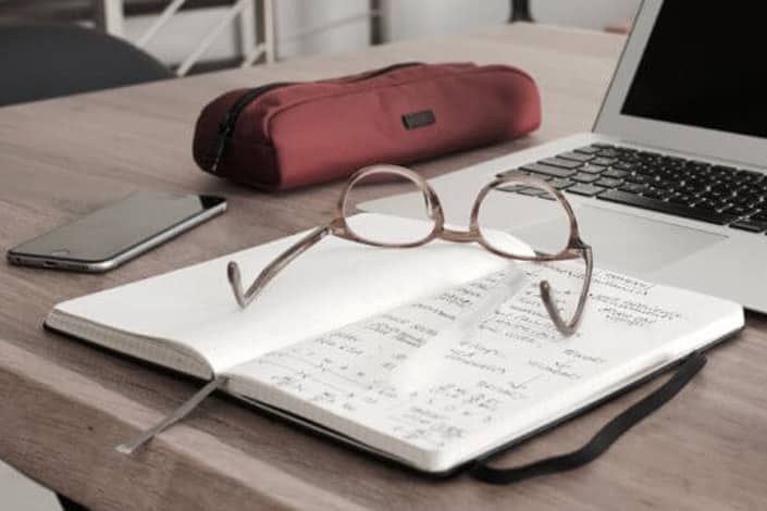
the open notebook located at (383, 328) ↔ the eyeglasses located at (494, 240) distance (millimeters):
110
the black smartphone located at (116, 233) ↔ the red pencil case located at (362, 122) distance (millimeters):
206
pixel (326, 115) ↔ pixel (20, 364) distance (millimeters):
351
pixel (383, 153) ↔ pixel (533, 434) distance (millimeters):
434
